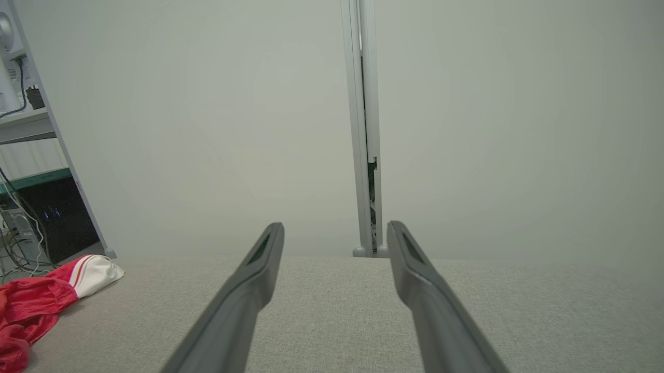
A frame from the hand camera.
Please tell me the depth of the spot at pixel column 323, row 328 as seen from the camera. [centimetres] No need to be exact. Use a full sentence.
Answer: The z-distance from the camera to the spot at pixel column 323, row 328 is 30 cm.
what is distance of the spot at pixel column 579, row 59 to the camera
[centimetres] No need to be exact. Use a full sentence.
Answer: The spot at pixel column 579, row 59 lies at roughly 51 cm from the camera.
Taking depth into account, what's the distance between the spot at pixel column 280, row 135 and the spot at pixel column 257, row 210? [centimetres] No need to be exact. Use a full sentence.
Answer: The 3D distance between the spot at pixel column 280, row 135 and the spot at pixel column 257, row 210 comes to 24 cm.
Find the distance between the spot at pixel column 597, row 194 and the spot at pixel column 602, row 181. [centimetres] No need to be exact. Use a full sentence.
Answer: The spot at pixel column 602, row 181 lies at a distance from the spot at pixel column 597, row 194 of about 3 cm.
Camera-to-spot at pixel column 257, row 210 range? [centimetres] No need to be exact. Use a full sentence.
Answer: The range from the camera to the spot at pixel column 257, row 210 is 77 cm.
